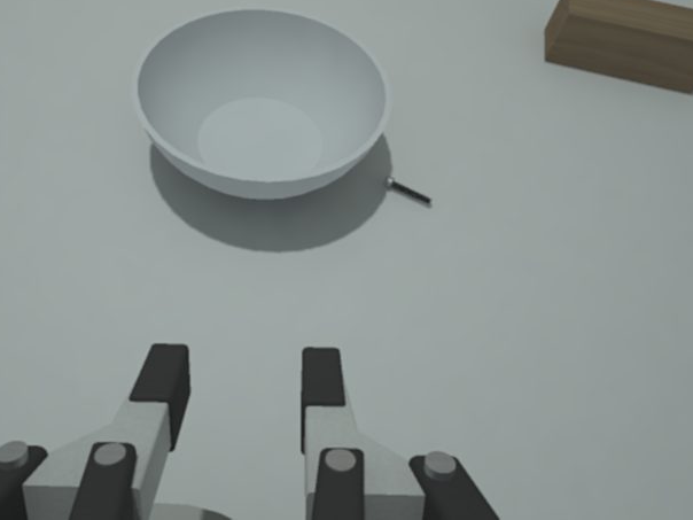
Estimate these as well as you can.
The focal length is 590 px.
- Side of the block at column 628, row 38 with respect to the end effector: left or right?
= right
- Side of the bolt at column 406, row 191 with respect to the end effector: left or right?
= right
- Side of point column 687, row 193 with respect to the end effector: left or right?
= right
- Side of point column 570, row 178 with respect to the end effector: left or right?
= right
